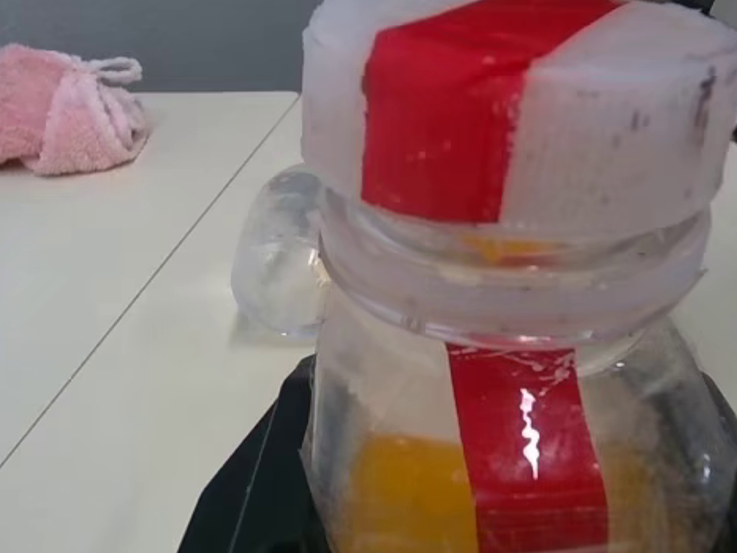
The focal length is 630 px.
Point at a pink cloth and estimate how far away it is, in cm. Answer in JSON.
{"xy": [43, 109], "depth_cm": 46.6}
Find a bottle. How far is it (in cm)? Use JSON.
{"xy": [468, 342], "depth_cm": 5.9}
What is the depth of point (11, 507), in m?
0.24
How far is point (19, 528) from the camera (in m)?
0.23
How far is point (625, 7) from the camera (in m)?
0.07
